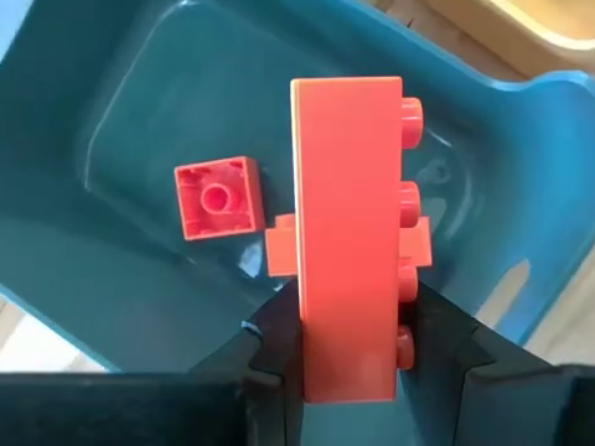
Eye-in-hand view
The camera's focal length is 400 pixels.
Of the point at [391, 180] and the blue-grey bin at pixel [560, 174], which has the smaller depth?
the point at [391, 180]
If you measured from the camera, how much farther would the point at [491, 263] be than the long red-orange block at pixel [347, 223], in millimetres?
about 64 mm
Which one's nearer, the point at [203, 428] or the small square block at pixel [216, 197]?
the point at [203, 428]
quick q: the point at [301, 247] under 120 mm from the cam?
yes
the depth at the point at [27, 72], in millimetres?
about 165 mm
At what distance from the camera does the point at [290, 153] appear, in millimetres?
about 190 mm
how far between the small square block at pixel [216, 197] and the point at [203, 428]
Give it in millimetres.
about 147 mm
